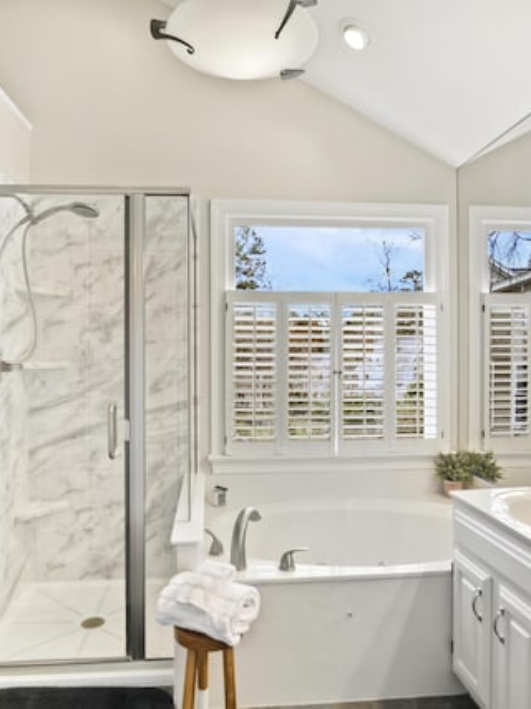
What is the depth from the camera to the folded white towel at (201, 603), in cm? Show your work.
Edge pixels: (162, 588), (256, 619)
Real span parallel to the image plane ≈ 29.4 cm
Span in the image = √((256 - 162)² + (619 - 588)²) = 99 px
Focal length ≈ 550 px
Depth = focal length × real span / span in the image = 550 × 29.4 / 99 = 163.3 cm
